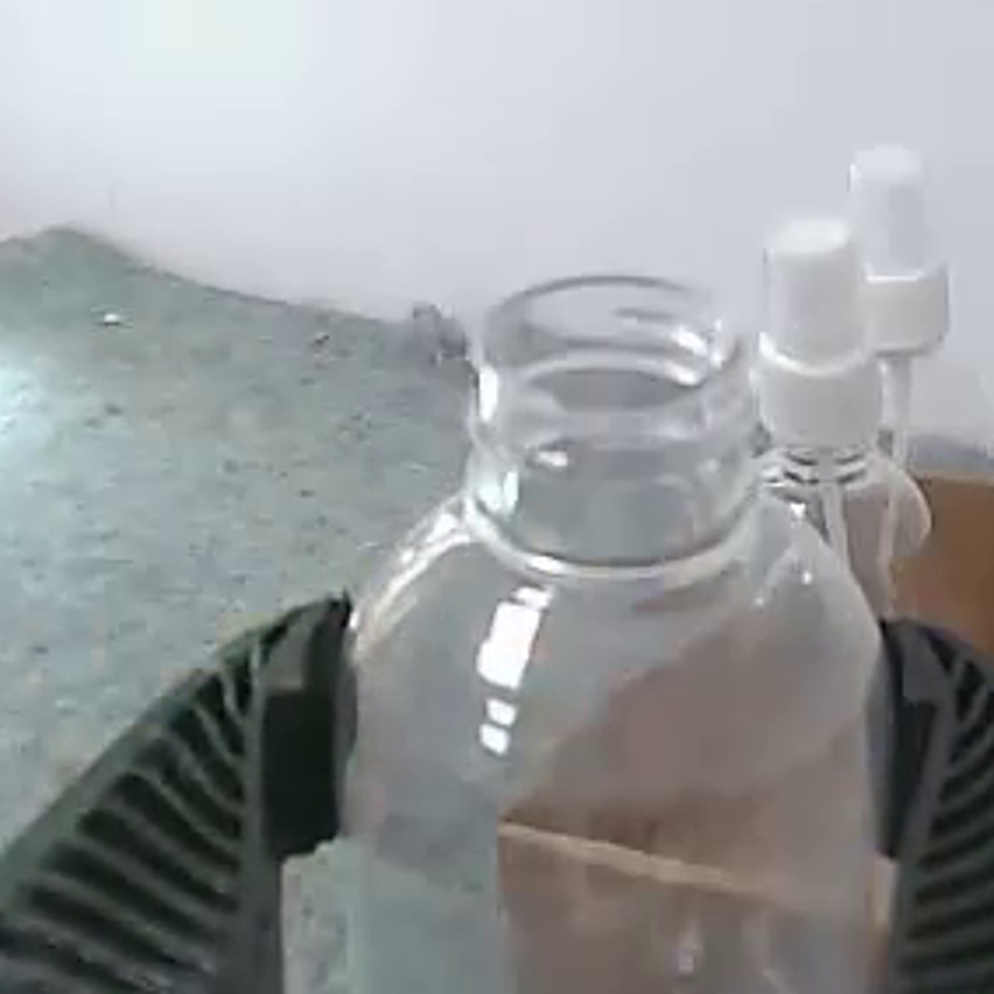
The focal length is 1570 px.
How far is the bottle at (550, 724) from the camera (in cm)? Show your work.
True span ~ 3.4 cm
Opposite edges: (355, 724), (866, 724)
Apparent span = 866 - 355 = 511 px
Depth = focal length * true span / apparent span = 1570 * 3.4 / 511 = 10.4 cm
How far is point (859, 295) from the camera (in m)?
0.282
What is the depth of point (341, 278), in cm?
67.6
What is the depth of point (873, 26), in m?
0.505
